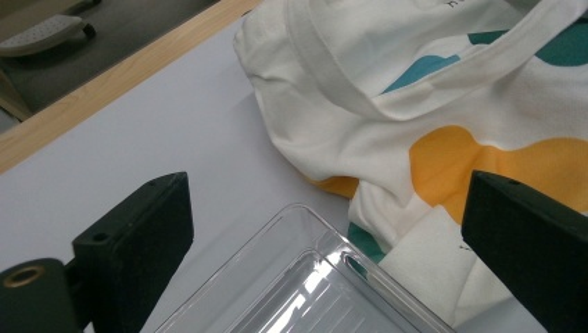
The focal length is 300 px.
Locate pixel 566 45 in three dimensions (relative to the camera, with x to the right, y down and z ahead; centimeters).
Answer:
(17.6, -7.7, 19.2)

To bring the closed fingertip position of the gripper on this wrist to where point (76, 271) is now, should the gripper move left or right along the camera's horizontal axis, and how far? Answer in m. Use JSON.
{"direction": "left", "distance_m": 0.054}

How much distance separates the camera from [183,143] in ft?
0.958

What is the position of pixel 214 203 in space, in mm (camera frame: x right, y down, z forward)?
(-66, 32, 253)

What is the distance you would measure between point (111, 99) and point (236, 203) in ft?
0.797

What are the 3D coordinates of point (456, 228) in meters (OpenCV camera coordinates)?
(0.101, 0.038, 0.183)

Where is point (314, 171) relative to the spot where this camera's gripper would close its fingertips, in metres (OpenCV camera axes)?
(0.005, -0.002, 0.110)

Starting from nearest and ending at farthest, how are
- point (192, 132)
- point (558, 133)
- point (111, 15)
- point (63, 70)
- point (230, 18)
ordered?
point (558, 133)
point (192, 132)
point (230, 18)
point (63, 70)
point (111, 15)

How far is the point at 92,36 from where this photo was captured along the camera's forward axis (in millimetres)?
1524

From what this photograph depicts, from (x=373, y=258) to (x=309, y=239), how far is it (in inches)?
1.99

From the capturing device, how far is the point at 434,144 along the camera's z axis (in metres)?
0.210

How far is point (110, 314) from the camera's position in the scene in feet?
0.202

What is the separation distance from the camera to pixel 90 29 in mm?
1508

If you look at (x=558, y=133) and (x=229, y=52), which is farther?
(x=229, y=52)

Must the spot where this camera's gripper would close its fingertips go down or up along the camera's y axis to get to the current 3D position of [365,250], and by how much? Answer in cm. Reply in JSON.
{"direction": "down", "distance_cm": 5.0}

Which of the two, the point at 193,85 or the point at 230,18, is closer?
the point at 193,85

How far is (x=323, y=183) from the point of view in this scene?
239 millimetres

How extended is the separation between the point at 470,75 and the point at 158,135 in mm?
273

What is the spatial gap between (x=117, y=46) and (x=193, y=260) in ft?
5.222

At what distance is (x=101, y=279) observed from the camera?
0.060 meters

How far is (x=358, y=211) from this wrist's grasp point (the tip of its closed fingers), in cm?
9.9

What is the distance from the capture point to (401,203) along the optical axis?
0.200 m

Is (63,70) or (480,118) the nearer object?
(480,118)

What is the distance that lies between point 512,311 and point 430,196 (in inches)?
3.30

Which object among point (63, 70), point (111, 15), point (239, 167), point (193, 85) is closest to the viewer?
point (239, 167)

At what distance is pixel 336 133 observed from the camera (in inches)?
8.78

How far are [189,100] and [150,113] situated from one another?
0.142 feet
